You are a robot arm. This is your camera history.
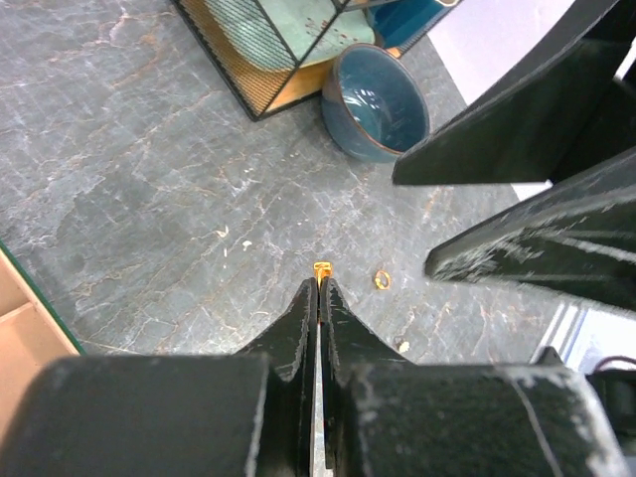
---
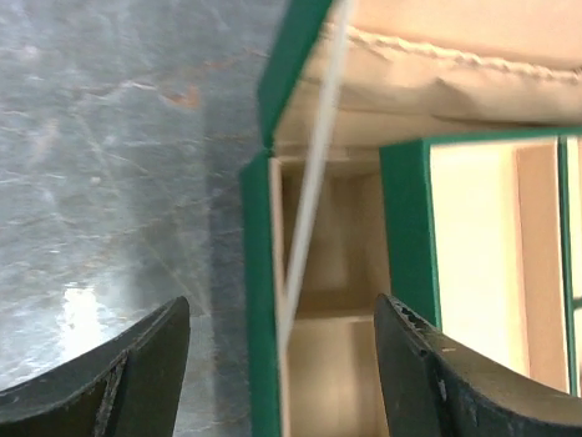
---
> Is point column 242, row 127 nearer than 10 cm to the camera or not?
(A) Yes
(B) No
B
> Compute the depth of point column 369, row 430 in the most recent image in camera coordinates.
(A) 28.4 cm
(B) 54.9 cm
A
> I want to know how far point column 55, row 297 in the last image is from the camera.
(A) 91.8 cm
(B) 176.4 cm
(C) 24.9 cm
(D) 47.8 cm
C
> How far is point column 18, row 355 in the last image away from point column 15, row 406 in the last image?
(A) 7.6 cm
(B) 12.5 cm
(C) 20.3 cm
C
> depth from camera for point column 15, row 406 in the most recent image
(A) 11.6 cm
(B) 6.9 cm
B
